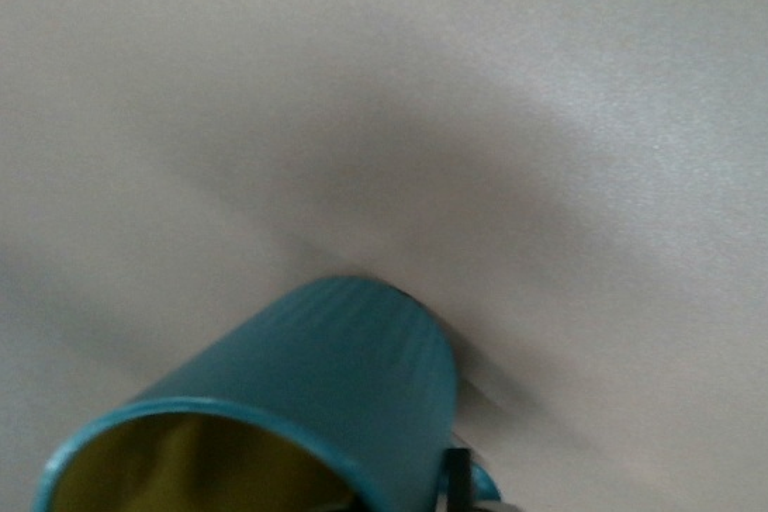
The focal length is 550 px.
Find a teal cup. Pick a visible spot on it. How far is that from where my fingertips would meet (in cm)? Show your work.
Where the fingertips would meet: at (417, 478), depth ≈ 16.4 cm
Teal cup: at (317, 408), depth ≈ 10.9 cm
Ahead = object depth − fingertip depth = 10.9 − 16.4 = -5.5 cm
Right of the fingertips ≈ -1.7 cm
Down from the fingertips ≈ -3.4 cm
Total distance = √(ahead² + right² + down²) = √((-5.5)² + (-1.7)² + (-3.4)²) = 6.7 cm
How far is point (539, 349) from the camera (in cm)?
18.4
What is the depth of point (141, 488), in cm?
13.9
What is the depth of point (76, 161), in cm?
18.4
